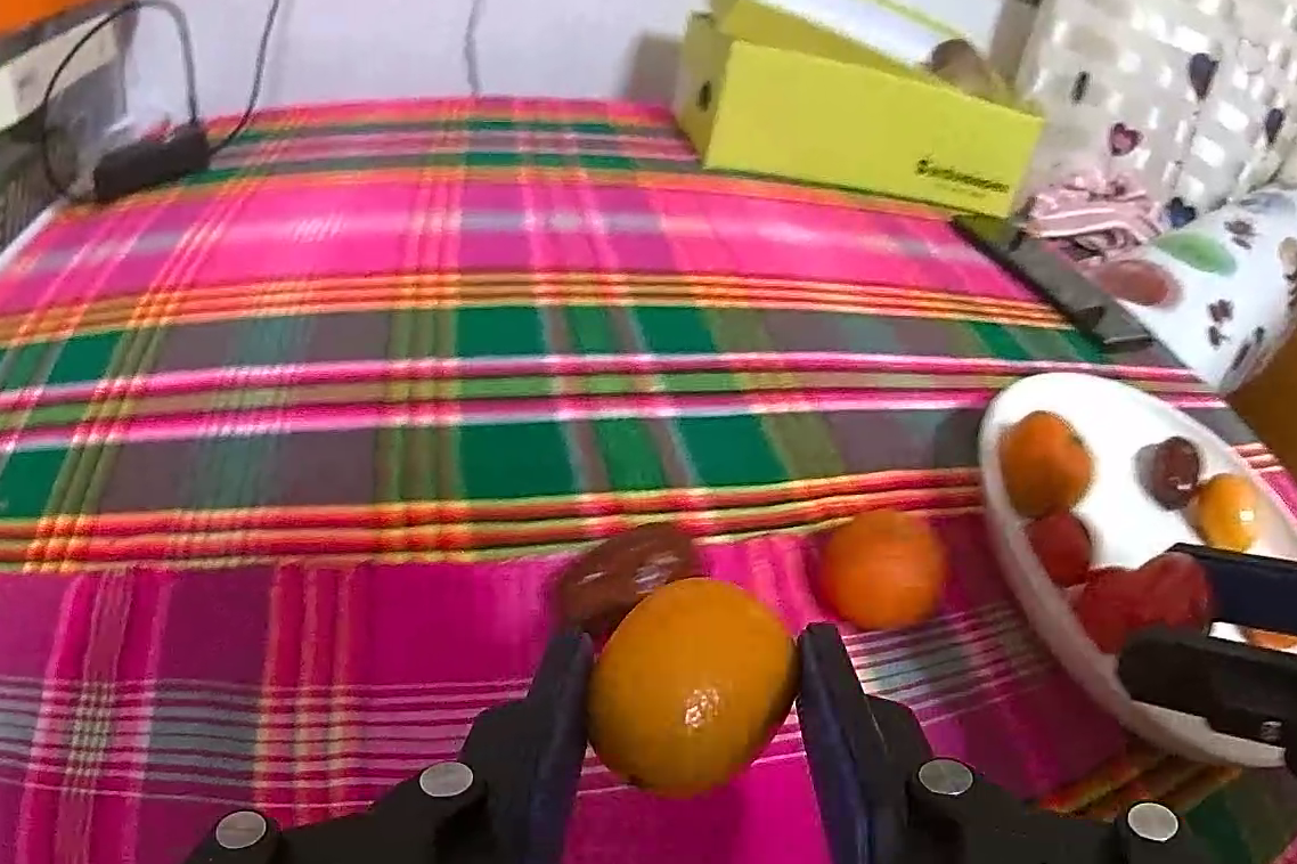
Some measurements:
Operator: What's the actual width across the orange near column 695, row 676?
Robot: approx. 30 mm
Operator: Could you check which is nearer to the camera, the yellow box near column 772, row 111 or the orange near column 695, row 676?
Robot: the orange
